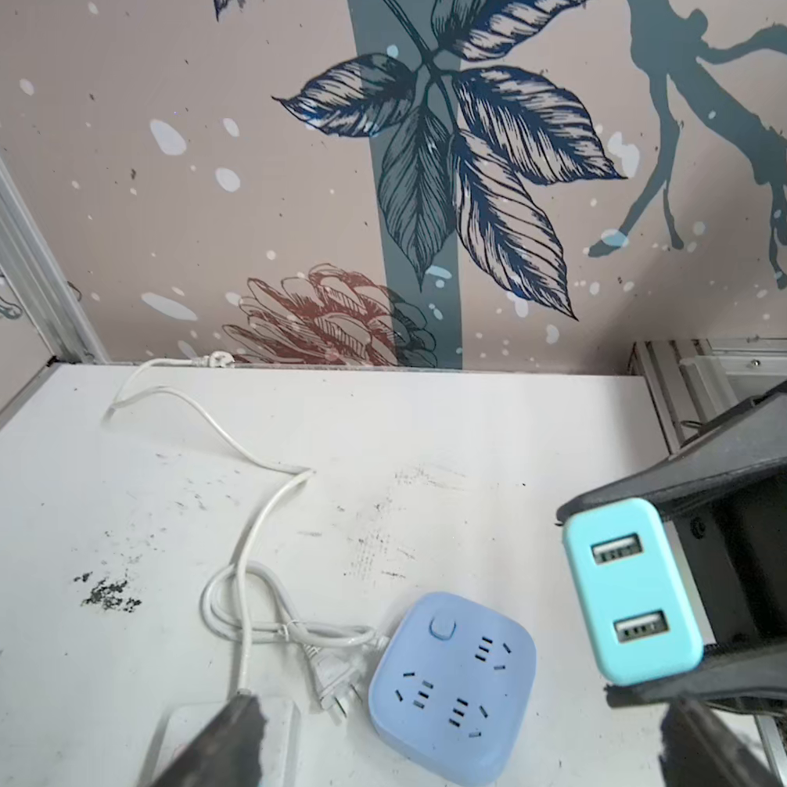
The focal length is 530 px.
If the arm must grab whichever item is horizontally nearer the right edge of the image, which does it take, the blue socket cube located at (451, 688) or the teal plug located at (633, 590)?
the teal plug
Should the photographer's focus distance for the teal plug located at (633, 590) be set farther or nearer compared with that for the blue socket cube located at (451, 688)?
nearer
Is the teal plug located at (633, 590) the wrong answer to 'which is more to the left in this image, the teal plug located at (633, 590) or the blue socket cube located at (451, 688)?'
yes
